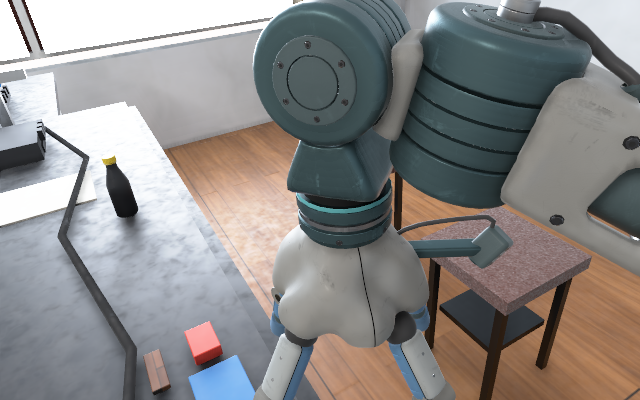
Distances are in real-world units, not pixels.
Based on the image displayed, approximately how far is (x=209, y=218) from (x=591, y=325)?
82.88 inches

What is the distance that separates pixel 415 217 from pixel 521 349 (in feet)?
3.339

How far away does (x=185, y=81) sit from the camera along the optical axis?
3.628 m

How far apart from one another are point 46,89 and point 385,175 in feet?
9.175

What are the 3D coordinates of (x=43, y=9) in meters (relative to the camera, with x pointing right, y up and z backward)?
(-1.876, 1.292, -2.999)

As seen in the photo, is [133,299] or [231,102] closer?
[133,299]

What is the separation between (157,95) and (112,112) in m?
1.616

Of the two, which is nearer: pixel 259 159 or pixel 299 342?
pixel 299 342

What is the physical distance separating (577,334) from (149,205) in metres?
1.739

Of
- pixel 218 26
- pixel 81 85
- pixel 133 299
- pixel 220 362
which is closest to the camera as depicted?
pixel 220 362

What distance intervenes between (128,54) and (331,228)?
3.621m

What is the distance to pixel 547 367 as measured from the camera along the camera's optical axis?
1.707m

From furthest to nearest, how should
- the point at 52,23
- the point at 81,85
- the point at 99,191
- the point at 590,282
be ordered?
the point at 81,85, the point at 52,23, the point at 590,282, the point at 99,191

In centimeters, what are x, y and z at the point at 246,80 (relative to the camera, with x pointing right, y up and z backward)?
(-64.5, 104.8, -387.7)

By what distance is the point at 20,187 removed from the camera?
145.7cm

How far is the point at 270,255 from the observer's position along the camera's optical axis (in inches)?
95.54

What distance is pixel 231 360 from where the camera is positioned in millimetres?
789

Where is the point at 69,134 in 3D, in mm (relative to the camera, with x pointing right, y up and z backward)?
(-1046, 274, -1846)

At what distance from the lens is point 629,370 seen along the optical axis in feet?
5.479

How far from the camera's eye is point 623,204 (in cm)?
19.4

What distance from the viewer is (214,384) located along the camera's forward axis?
74.9 cm

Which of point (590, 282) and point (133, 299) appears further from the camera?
point (590, 282)

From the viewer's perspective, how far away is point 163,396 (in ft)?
2.446
